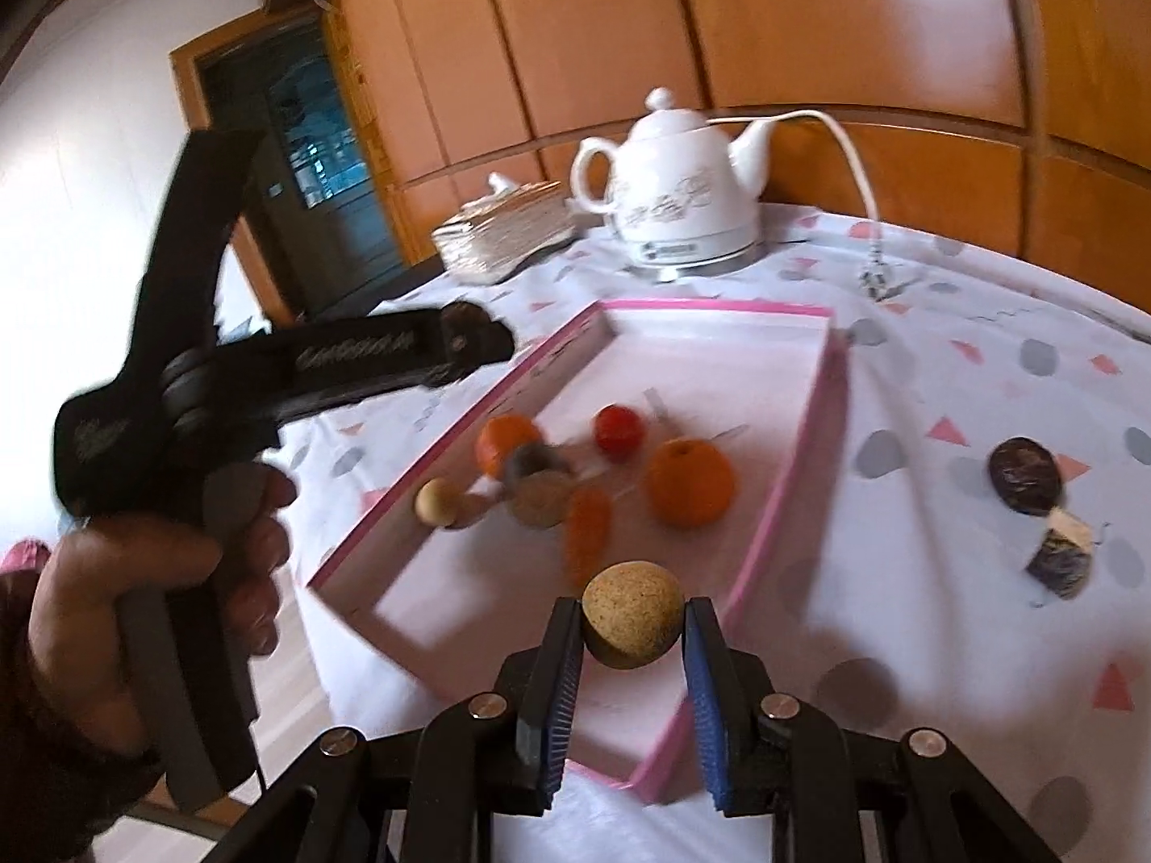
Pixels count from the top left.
Confirm or deny: the red fruit is wider than 3in. Yes or no? no
Now determine: the red fruit or the tan speckled ball, which is farther from the camera? It's the red fruit.
Before I do anything, I need to know how wide the tan speckled ball is. About 0.9in.
The red fruit at (620, 430) from the tan speckled ball at (632, 614), distance? That's roughly 6.2in.
